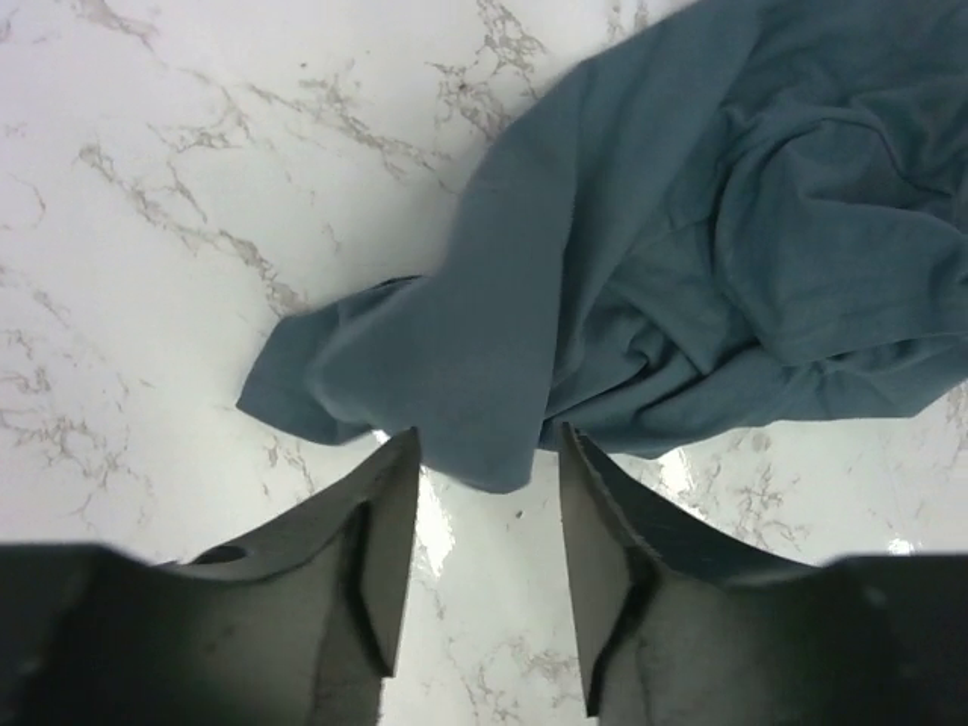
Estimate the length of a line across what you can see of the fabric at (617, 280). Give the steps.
Actual size: about 22.9 cm
Endpoints: (577, 67), (650, 455)
Size in the image = sqrt((650 - 577)^2 + (455 - 67)^2) = 395 px
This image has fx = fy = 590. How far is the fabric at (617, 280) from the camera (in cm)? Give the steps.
Distance from the camera = focal length * actual size / size in the image = 590 * 22.9 / 395 = 34.2 cm
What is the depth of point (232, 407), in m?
0.351
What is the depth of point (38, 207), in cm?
32.6
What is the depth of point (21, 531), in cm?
34.9
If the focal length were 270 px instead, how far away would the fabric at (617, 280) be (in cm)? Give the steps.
Distance from the camera = focal length * actual size / size in the image = 270 * 22.9 / 395 = 15.7 cm
